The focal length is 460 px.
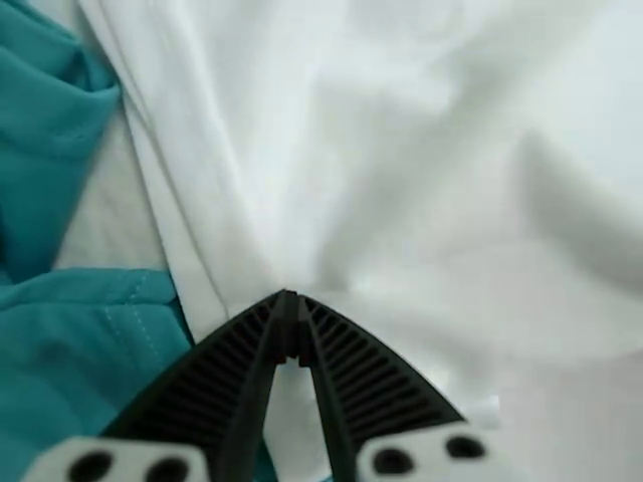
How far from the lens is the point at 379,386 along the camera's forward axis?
0.10 metres

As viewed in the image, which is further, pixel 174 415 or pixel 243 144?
pixel 243 144

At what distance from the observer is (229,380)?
3.98 inches

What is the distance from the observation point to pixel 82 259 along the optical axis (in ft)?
0.47

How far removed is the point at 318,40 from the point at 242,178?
0.153 ft

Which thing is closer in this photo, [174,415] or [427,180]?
[174,415]

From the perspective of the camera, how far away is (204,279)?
5.82 inches

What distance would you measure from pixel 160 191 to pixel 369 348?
3.22 inches

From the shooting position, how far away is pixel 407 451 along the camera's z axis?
0.08 m

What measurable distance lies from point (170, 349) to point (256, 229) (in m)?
0.05

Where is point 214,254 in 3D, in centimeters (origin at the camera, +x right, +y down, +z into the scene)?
(-3.1, 0.6, 14.5)

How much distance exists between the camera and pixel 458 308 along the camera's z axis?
155 millimetres

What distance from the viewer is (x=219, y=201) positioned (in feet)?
0.47

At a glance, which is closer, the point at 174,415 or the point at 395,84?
the point at 174,415

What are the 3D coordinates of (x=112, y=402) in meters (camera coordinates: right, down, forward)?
(-0.065, 0.055, 0.150)

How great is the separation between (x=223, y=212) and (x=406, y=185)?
0.06 meters

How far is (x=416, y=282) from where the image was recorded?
153 mm

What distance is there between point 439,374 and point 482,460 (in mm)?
85

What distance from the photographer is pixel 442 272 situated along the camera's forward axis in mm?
153

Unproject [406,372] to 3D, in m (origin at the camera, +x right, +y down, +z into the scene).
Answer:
(0.021, 0.030, 0.102)
